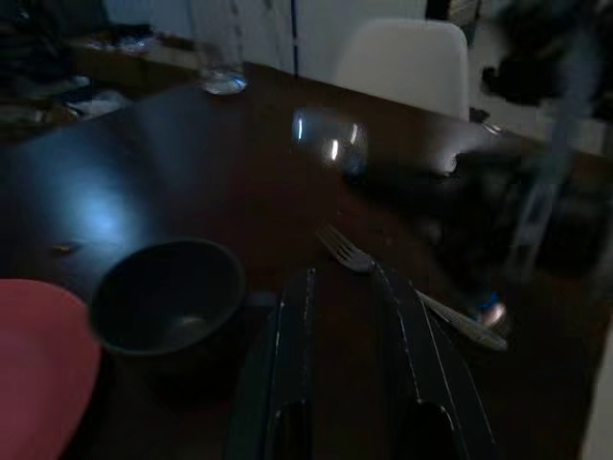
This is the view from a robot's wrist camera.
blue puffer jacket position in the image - not in view
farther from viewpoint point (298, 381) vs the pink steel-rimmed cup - not in this picture
